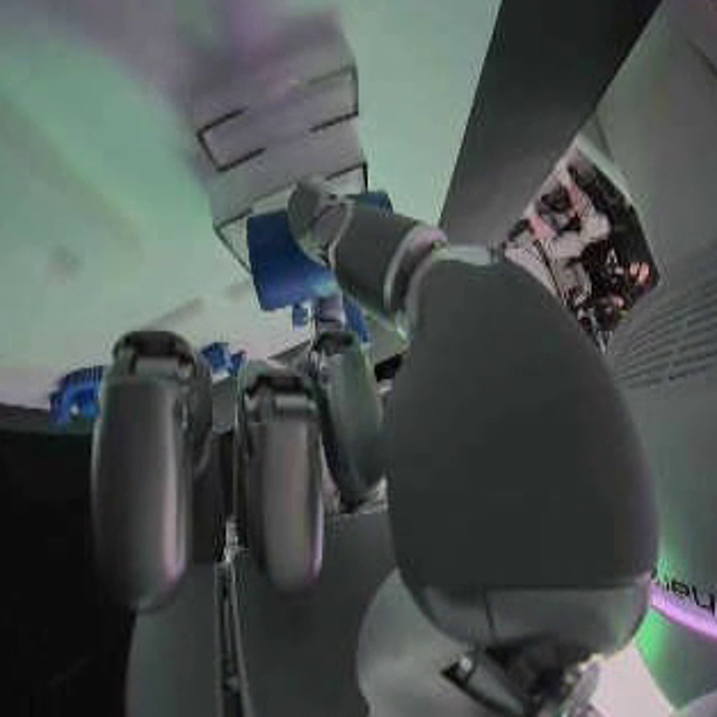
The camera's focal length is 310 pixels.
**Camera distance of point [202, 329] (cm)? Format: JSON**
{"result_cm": 21.9}

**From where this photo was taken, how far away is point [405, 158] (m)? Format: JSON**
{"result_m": 0.152}

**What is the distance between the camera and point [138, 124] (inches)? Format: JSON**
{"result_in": 3.1}

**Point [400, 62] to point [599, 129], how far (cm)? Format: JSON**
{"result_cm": 28.0}

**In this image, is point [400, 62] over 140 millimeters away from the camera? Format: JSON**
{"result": false}

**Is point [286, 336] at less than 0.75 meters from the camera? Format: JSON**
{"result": true}

